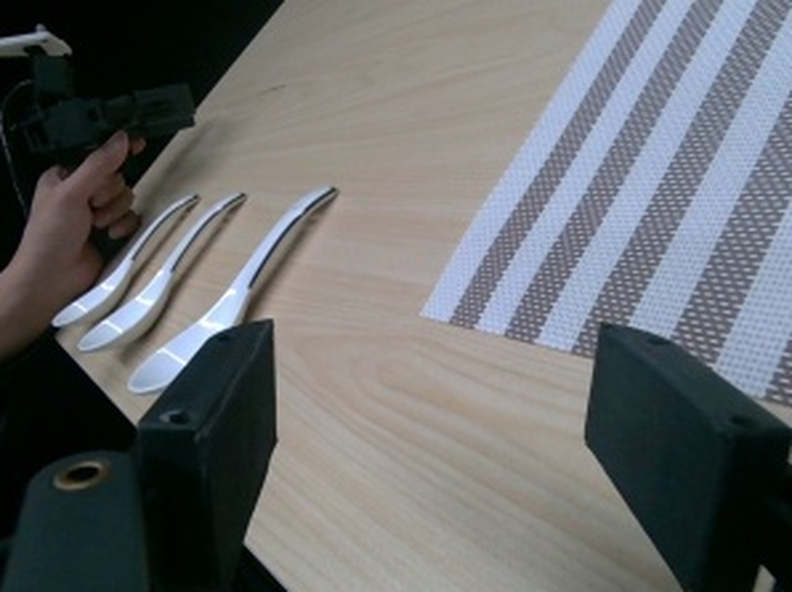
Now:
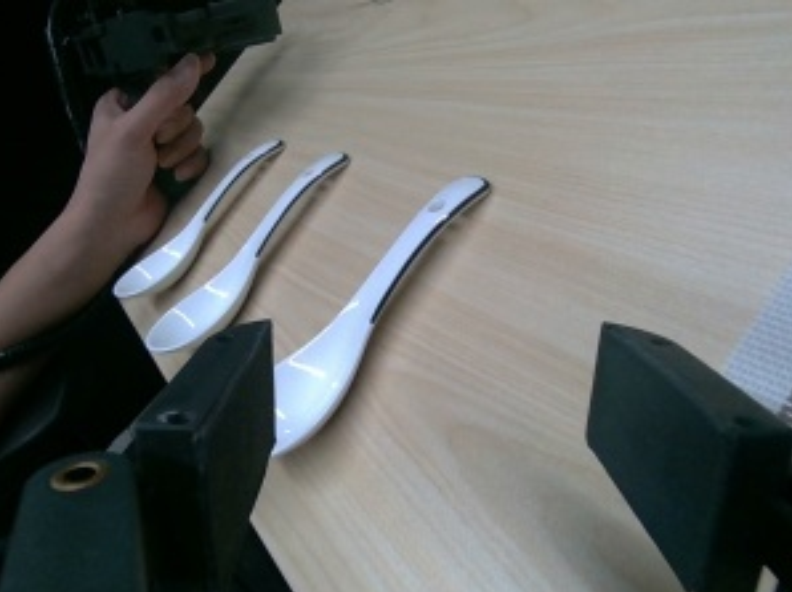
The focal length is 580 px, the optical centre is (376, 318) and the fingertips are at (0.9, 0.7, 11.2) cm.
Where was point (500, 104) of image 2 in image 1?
[348, 140]
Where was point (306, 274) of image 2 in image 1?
[210, 279]
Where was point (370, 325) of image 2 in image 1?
[247, 294]
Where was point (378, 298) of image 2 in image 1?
[251, 276]
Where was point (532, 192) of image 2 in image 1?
[363, 188]
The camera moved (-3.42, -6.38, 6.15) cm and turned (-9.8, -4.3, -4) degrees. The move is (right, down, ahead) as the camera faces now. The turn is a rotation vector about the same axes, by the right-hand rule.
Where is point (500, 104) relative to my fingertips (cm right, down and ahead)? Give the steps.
In image 1: (348, 140)
Lens distortion: small
Corrected for the turn = (348, 140) rotated by (9.8, 4.3, 4) degrees = (408, 24)
Parallax in x = 408 − 500 = -92 px
Pixels from centre = 408 − 376 = 32 px
Depth = (focal length × move right − pixels from centre × move ahead) ÷ parallax = (580 × (-3.42) − 32 × 6.15) ÷ (-92) = (-1983.6 − 196.8) ÷ (-92) = -2180.4 ÷ (-92) = 23.7 cm
Right of the camera = (x − centre x) × depth ÷ focal length = (500 − 376) × 23.7 ÷ 580 = 5.1 cm
Down from the camera = (y − centre y) × depth ÷ focal length = (104 − 318) × 23.7 ÷ 580 = -8.7 cm
Offset = (right, down, depth) − fingertips = (5.1, -8.7, 23.7) − (0.9, 0.7, 11.2) = (4.2, -9.4, 12.5) cm
Between the fingers? no
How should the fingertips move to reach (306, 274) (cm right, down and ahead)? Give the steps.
In image 1: (210, 279)
Lens distortion: small
Corrected for the turn = (210, 279) rotated by (9.8, 4.3, 4) degrees = (259, 169)
Parallax in y = 169 − 274 = -105 px
Pixels from centre = 169 − 318 = -149 px
Depth = (focal length × move down − pixels from centre × move ahead) ÷ parallax = (580 × (-6.38) − (-149) × 6.15) ÷ (-105) = (-3700.4 − (-916.35)) ÷ (-105) = -2784.05 ÷ (-105) = 26.5 cm
Right of the camera = (x − centre x) × depth ÷ focal length = (306 − 376) × 26.5 ÷ 580 = -3.2 cm
Down from the camera = (y − centre y) × depth ÷ focal length = (274 − 318) × 26.5 ÷ 580 = -2.0 cm
Offset = (right, down, depth) − fingertips = (-3.2, -2.0, 26.5) − (0.9, 0.7, 11.2) = (-4.1, -2.7, 15.3) cm
Between the fingers? no
